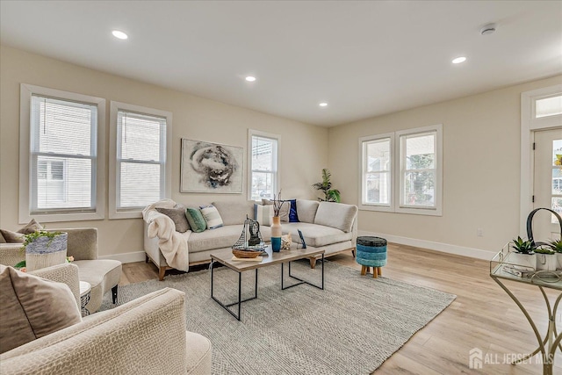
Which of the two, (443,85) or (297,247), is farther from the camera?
(443,85)

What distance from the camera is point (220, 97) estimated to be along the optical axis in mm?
4410

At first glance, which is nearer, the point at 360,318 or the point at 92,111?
the point at 360,318

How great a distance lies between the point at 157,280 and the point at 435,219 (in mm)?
4596

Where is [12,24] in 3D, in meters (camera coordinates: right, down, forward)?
(-2.62, -1.59, 2.48)

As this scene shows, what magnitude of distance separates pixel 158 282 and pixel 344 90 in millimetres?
3776

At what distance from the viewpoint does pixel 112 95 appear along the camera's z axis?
3.54 meters

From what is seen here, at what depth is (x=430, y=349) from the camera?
5.79ft

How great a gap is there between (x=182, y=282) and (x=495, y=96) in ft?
17.3

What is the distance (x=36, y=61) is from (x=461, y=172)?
6.28 meters

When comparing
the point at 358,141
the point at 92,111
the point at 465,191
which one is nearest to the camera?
the point at 92,111

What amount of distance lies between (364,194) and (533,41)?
3622 mm

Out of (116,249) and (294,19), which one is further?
(116,249)

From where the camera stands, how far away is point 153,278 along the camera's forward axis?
10.0 feet

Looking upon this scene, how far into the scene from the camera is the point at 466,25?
7.98 feet

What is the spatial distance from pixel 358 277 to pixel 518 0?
3.05 metres

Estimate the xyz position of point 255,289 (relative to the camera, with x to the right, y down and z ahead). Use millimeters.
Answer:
(-251, 1021, 2543)

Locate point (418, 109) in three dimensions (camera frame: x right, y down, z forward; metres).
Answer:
(2.64, -1.50, 4.87)

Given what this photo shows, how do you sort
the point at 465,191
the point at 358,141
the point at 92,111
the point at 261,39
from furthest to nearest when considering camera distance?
1. the point at 358,141
2. the point at 465,191
3. the point at 92,111
4. the point at 261,39

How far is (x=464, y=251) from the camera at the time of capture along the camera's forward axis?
13.9 ft

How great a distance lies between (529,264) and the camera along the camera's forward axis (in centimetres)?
144

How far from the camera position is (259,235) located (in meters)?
2.60

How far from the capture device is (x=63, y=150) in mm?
3229
